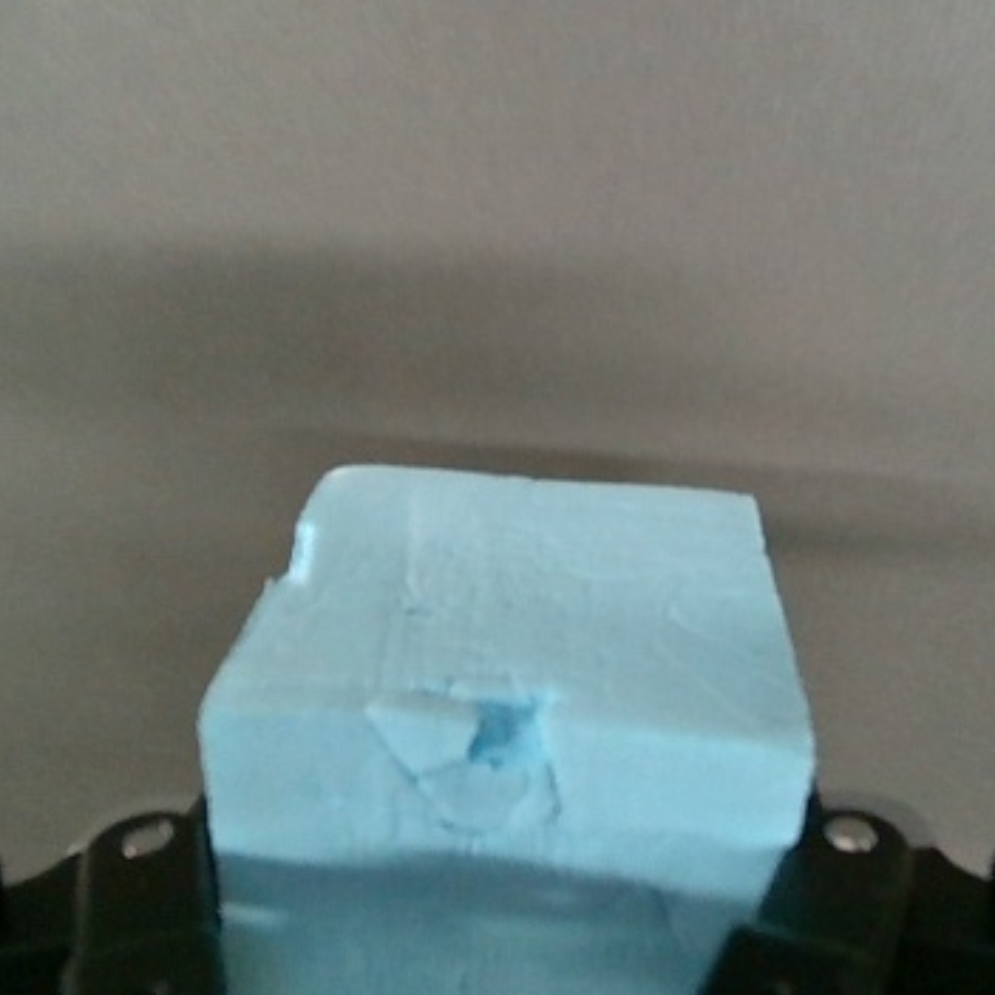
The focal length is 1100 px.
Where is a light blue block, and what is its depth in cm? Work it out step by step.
Pixel: (506, 727)
Edges: (202, 752), (812, 752)
Size in the image = 812 - 202 = 610 px
Real size ~ 5.9 cm
Distance = focal length * real size / size in the image = 1100 * 5.9 / 610 = 10.6 cm
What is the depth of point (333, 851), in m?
0.107
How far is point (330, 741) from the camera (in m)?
0.103
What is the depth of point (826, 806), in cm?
12.1
